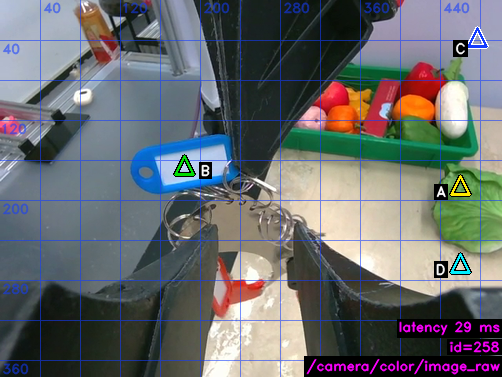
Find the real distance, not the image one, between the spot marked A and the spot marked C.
0.355 m

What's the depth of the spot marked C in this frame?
0.599 m

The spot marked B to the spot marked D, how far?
0.489 m

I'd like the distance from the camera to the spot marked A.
0.452 m

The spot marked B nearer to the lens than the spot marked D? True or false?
True

